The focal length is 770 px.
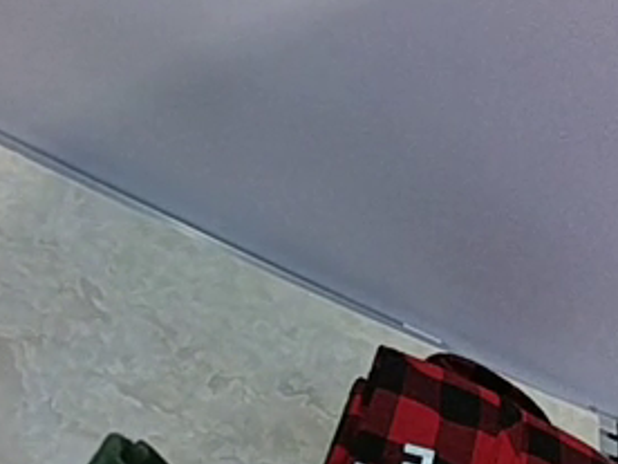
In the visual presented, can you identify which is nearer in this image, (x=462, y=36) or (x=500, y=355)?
(x=462, y=36)

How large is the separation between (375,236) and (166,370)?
0.226m

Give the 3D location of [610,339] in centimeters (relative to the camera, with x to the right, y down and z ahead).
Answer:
(29.8, 10.9, 71.5)

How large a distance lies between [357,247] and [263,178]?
0.110m

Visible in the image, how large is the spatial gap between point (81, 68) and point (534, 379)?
1.783ft

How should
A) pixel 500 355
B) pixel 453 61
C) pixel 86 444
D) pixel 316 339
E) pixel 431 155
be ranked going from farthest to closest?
pixel 500 355 > pixel 316 339 > pixel 431 155 > pixel 453 61 > pixel 86 444

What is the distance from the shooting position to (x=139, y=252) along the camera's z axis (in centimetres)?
68.4

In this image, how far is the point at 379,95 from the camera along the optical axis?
61.0cm

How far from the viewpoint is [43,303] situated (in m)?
0.605

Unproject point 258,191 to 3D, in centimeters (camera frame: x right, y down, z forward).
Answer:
(-4.6, -3.7, 69.7)

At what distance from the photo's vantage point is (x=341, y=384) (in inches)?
26.20

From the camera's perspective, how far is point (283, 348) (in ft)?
2.200

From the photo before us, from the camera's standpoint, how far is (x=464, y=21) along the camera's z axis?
553 millimetres

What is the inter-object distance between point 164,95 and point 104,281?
0.171 m

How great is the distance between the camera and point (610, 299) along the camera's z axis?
2.242 ft

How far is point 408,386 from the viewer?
24.83 inches

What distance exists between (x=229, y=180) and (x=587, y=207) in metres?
0.322

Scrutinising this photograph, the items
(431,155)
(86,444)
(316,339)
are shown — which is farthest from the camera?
(316,339)

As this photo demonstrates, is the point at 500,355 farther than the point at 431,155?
Yes

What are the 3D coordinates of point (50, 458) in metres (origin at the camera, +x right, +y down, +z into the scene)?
(-0.185, 0.165, 0.515)

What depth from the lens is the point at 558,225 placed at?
64.6 centimetres

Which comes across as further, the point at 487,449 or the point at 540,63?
the point at 487,449

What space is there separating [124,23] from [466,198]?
1.082 feet
